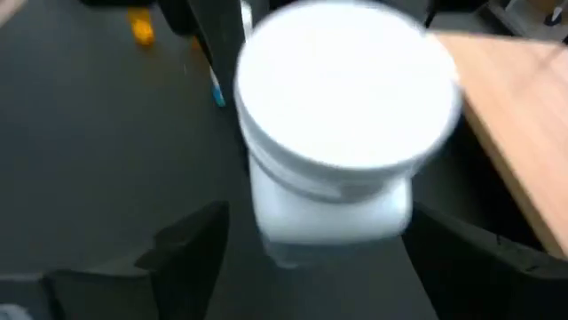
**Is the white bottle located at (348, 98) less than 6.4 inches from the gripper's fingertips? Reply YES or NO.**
YES

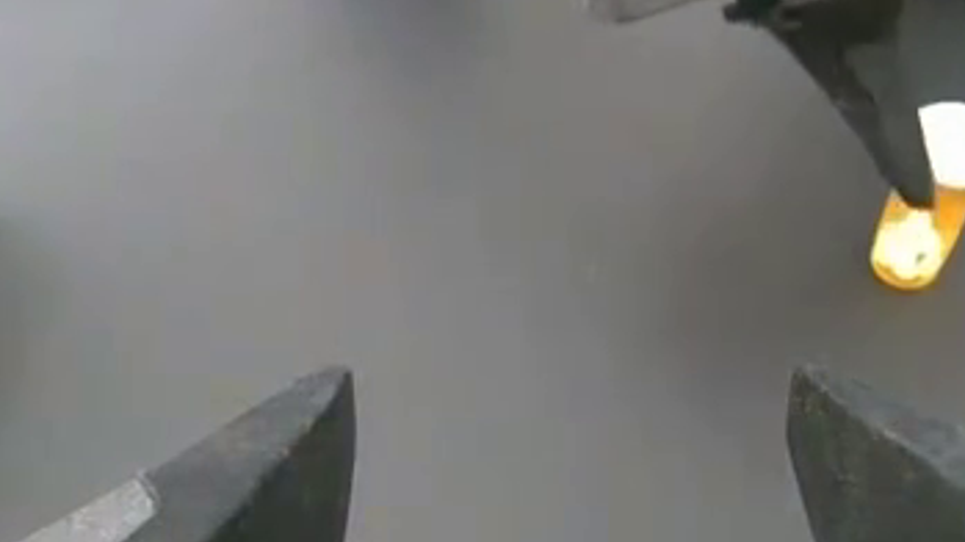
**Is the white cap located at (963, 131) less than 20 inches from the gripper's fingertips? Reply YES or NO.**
YES

